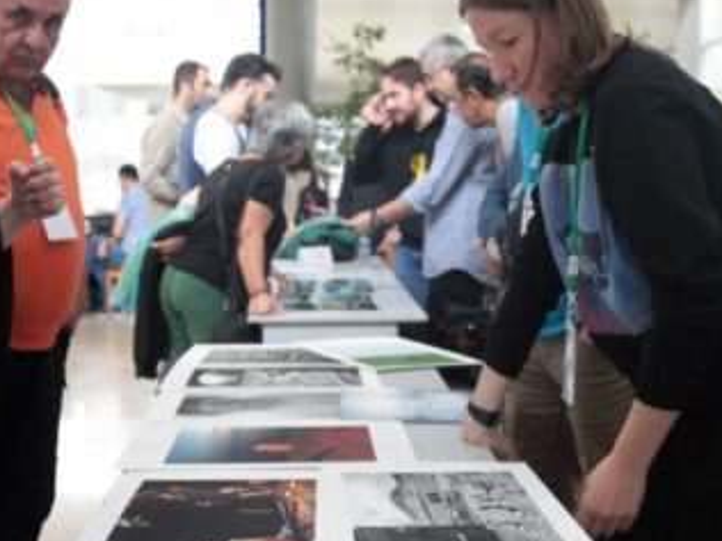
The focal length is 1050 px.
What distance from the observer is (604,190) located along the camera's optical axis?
3.63ft

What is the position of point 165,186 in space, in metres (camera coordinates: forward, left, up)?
(5.11, 0.95, 0.41)

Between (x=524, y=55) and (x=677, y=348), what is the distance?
378 millimetres

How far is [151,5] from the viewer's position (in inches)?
408

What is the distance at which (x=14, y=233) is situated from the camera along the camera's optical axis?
1.61 meters

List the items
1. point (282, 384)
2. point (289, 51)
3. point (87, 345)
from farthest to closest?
point (289, 51) → point (87, 345) → point (282, 384)

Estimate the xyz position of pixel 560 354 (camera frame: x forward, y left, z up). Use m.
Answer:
(1.91, -0.36, -0.15)

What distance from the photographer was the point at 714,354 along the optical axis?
1142 millimetres

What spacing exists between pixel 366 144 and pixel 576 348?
2878 mm

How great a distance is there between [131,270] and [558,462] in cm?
181

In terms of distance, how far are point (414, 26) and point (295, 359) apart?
906cm

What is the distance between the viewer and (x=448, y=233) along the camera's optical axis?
3340 millimetres

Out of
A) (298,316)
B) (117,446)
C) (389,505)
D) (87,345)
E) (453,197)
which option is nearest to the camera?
(389,505)

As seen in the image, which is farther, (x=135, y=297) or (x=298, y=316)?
(x=135, y=297)

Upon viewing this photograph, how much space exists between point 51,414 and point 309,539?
47.8 inches

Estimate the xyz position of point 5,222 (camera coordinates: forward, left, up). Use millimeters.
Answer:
(1600, 543, 73)

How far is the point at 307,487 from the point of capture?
110 centimetres

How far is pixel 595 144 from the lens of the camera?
1.11 metres

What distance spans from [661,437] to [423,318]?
1.54 m

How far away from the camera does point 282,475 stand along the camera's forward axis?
1.14m

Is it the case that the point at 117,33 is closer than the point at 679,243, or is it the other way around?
the point at 679,243

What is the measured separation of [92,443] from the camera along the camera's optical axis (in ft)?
14.1
